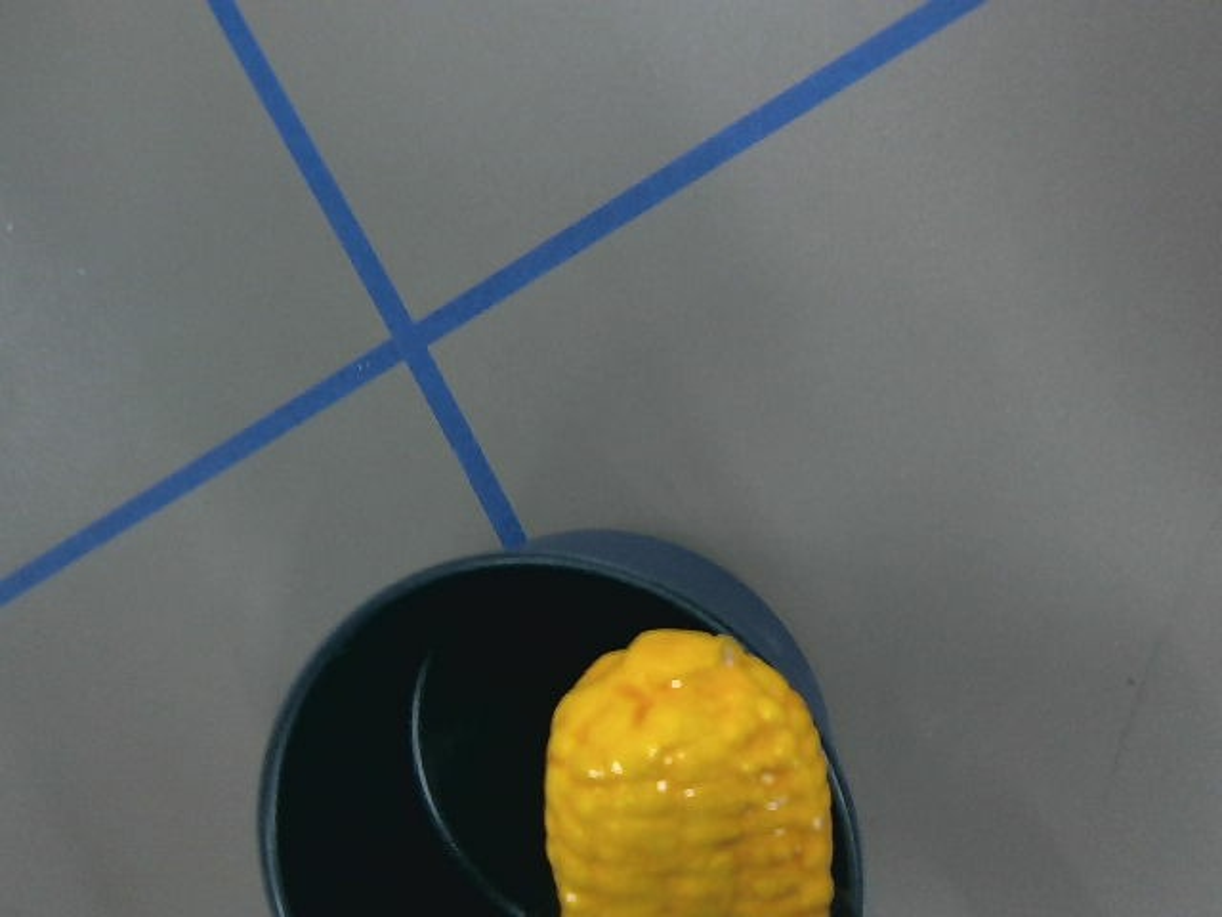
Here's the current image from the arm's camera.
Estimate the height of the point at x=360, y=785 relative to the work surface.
4.4 centimetres
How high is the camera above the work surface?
31.2 centimetres
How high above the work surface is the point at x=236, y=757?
0.0 centimetres
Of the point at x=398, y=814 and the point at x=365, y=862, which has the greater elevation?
the point at x=365, y=862
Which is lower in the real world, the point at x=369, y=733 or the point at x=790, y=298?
the point at x=790, y=298
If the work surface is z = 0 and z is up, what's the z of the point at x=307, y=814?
7.3 centimetres
